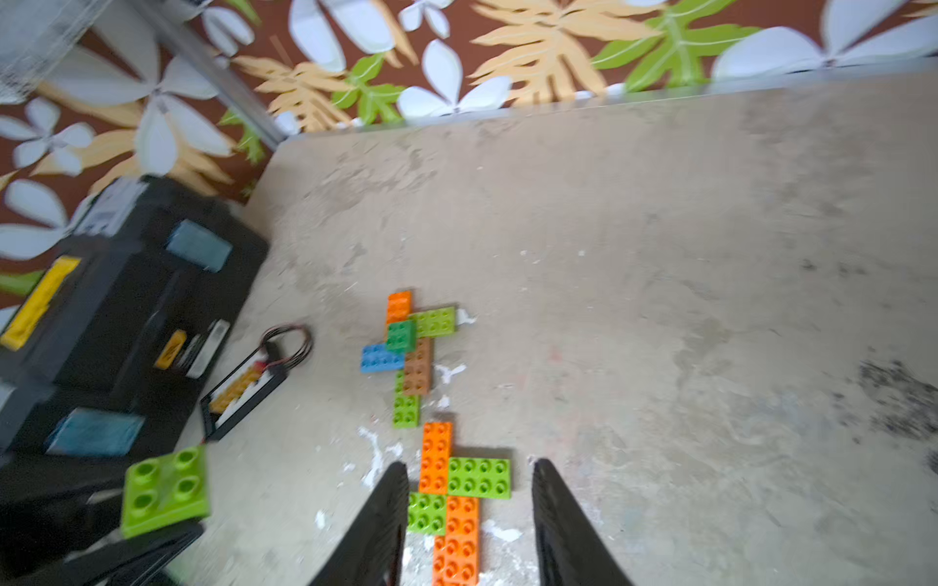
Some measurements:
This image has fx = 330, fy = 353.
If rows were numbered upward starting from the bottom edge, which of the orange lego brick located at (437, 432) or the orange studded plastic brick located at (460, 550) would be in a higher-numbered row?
The orange lego brick
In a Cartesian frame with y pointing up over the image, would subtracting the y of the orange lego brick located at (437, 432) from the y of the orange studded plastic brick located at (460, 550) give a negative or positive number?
Negative
